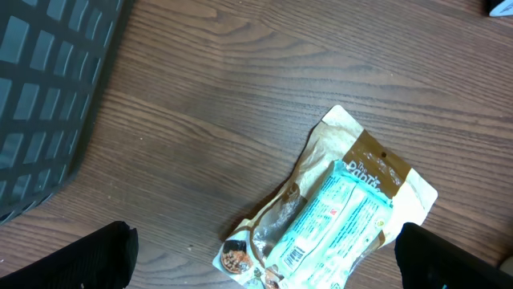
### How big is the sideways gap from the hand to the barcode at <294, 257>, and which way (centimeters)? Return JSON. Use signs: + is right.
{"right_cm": 3.7}

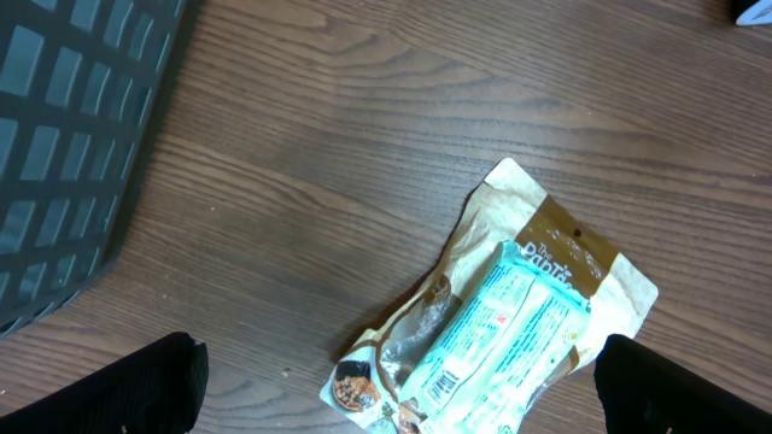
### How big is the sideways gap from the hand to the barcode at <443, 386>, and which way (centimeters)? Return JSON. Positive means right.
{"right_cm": 3.7}

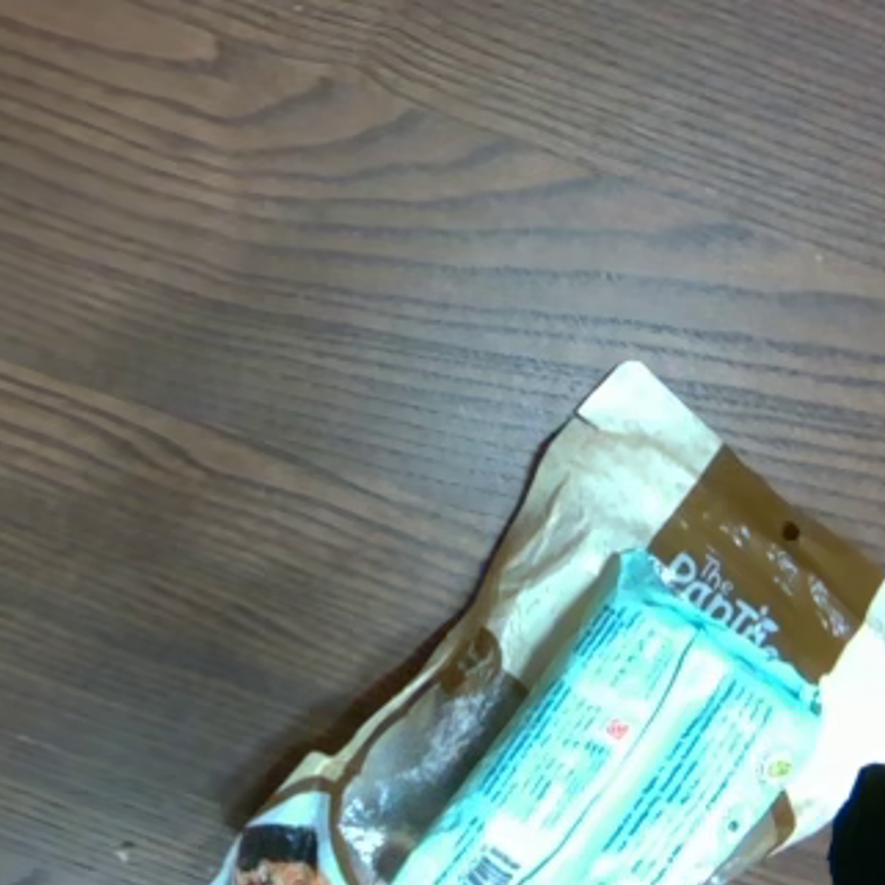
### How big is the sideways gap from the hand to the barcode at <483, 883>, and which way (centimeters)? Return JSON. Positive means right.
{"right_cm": 3.7}

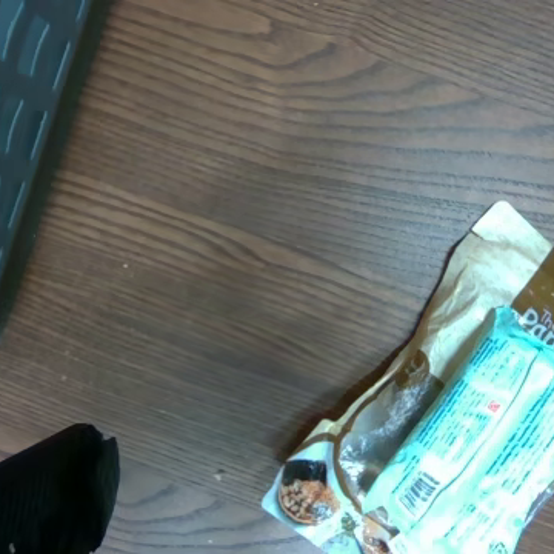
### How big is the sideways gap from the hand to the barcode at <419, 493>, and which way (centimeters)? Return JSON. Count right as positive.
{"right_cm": 3.7}

